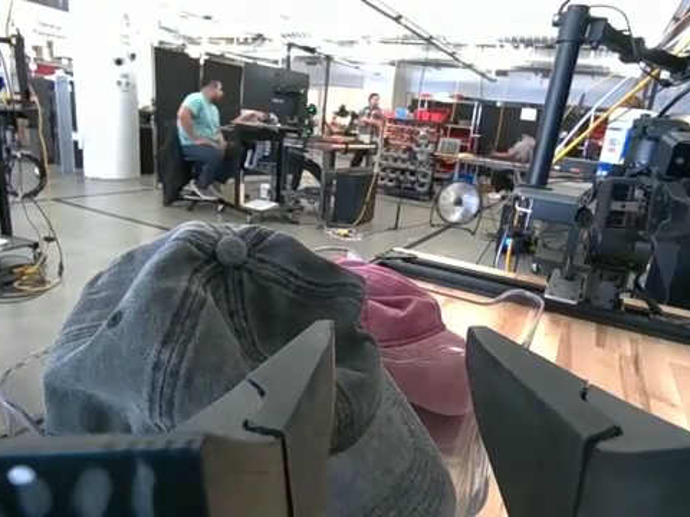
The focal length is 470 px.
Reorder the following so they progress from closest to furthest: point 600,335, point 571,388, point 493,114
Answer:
point 571,388 → point 600,335 → point 493,114

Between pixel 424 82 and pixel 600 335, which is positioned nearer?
pixel 600 335

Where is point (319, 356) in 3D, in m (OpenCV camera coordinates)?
(-0.004, 0.018, 0.085)

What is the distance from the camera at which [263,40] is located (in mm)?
4674

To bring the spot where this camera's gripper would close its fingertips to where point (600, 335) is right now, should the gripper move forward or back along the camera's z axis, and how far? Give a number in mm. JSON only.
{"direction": "forward", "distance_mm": 380}

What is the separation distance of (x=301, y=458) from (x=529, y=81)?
4.85 m

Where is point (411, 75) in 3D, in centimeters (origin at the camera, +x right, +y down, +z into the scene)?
(65.5, -178.3, 451.4)

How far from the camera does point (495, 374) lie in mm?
87

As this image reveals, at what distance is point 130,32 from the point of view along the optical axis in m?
4.14

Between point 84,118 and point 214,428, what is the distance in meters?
4.95

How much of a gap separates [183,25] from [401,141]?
247.2cm

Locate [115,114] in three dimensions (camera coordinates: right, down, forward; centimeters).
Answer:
(-206.4, -130.2, 427.6)

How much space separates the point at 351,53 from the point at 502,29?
1.43 m

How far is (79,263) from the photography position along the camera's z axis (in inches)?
102.56

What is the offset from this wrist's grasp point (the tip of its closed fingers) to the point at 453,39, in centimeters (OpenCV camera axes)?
(99.7, -205.7, 417.7)

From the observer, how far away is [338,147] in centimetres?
374.5

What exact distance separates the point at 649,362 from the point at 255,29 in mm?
4946

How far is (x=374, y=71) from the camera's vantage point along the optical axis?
15.021ft

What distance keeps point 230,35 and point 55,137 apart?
1.90 m

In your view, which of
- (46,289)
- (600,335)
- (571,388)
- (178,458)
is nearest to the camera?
(178,458)

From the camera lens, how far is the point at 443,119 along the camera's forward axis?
14.187 feet

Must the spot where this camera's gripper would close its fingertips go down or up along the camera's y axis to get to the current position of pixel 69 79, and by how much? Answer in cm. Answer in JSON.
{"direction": "up", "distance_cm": 160.3}

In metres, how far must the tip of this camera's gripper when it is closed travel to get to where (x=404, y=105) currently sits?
4.76

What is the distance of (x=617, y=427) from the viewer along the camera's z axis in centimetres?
6.0

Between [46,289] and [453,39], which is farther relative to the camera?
[453,39]

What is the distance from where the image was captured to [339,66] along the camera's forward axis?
4598 mm

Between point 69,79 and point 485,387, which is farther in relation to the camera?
point 69,79
